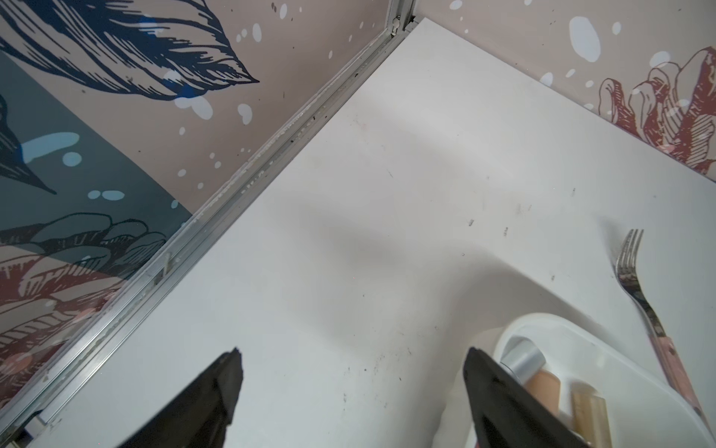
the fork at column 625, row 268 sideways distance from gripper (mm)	294 right
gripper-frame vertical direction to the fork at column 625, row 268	down
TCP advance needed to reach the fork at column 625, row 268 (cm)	15.7
